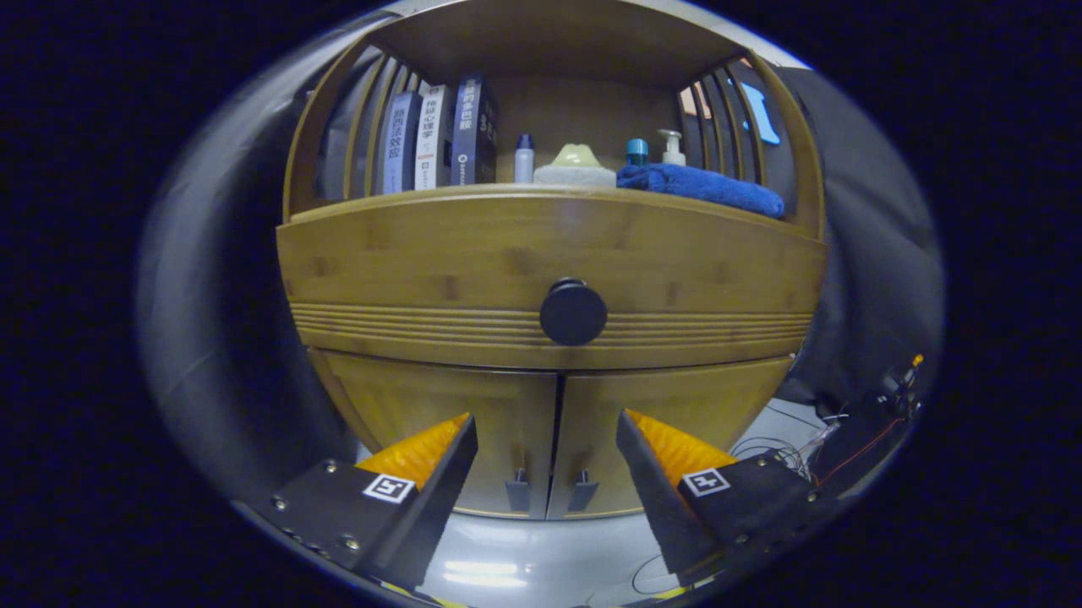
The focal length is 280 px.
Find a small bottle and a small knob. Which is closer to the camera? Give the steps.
Small bottle: at (524, 154), depth: about 36.6 cm
Small knob: at (572, 309), depth: about 14.1 cm
Compare the depths: 14.1 < 36.6
Closer to the camera: small knob
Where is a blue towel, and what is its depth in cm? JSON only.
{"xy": [678, 180], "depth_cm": 20.7}
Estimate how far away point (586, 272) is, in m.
0.172
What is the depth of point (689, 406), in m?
0.223
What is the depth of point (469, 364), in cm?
20.1
